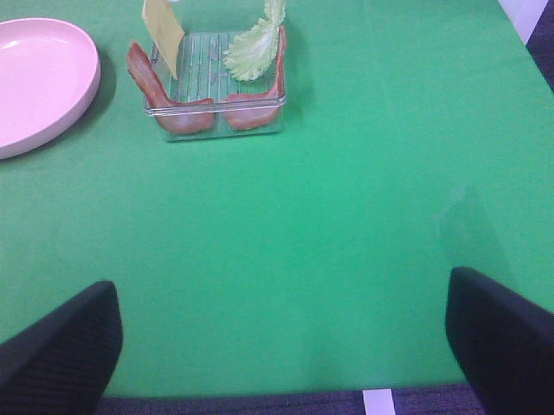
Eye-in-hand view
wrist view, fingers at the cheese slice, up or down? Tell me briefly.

Up.

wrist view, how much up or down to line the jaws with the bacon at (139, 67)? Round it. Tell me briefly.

Just 4 centimetres up.

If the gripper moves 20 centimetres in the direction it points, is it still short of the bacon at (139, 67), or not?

yes

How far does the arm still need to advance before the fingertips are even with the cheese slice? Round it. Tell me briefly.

41 centimetres or so.

